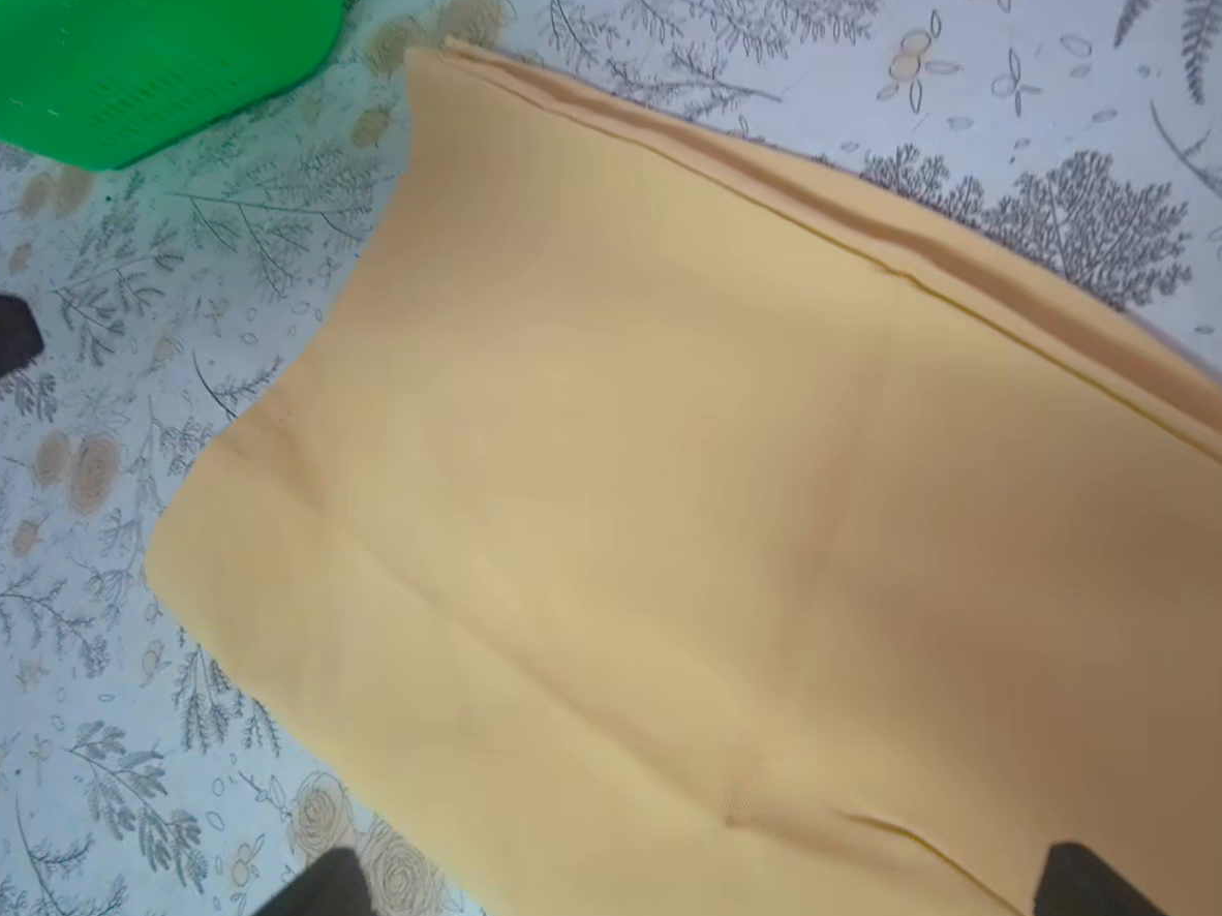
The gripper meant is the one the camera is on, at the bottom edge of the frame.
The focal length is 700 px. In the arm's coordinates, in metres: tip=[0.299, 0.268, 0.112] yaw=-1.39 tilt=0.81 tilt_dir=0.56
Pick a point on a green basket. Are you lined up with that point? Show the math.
Green basket: at (72, 21)
Spot straight below the gripper: (835, 799)
Offset right in the picture ≈ -0.267 m
Offset up in the picture ≈ 0.263 m
Picture right, in the arm's axes = (cos(yaw), sin(yaw)) = (cos(-1.39), sin(-1.39)) = (0.180, -0.984)
Picture up, in the arm's axes = (-sin(yaw), cos(yaw)) = (0.984, 0.180)
Move = offset right · picture right + offset up · picture up = -0.267 · (0.180, -0.984) + 0.263 · (0.984, 0.180) = (0.211, 0.310) m
Target = tip + move = (0.299, 0.268) + (0.211, 0.310) = (0.510, 0.578) m
Length of the move = √(0.211² + 0.310²) = 0.375 m
Lined up (within 0.02 m)? 0.375 ≥ 0.02, so no
